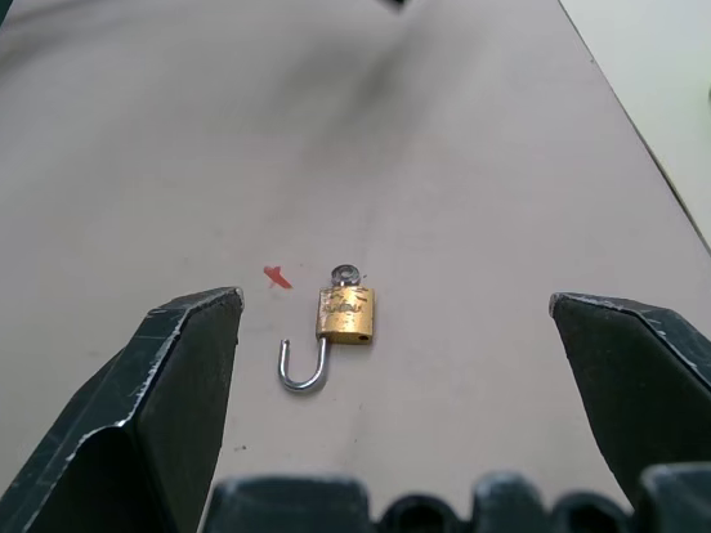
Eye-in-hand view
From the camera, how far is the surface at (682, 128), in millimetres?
Roughly 283 millimetres from the viewpoint.
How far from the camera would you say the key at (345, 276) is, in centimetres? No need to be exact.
That's 22 centimetres.
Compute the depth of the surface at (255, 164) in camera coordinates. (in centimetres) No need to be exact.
Its depth is about 26 centimetres.
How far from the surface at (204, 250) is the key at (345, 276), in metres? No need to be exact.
It comes to 0.06 metres.
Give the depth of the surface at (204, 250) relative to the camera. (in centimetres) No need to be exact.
The surface at (204, 250) sits about 23 centimetres away.
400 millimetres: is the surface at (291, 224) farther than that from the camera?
nope
